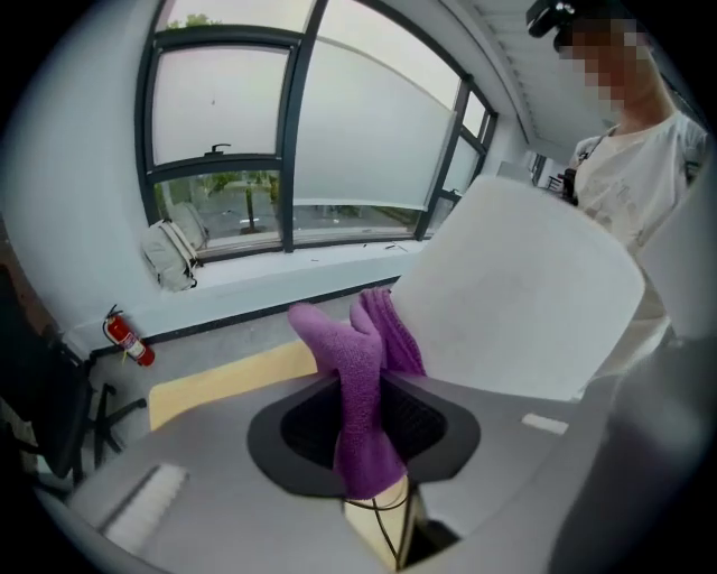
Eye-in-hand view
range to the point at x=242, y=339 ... 3.4 feet.
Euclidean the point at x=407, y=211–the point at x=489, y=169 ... 5.3 feet.
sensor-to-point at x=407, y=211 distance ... 6.2 feet.
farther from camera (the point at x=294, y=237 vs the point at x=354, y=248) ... The point at x=354, y=248.
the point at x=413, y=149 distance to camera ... 4.4 feet.
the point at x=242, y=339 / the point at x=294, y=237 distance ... 2.9 feet.
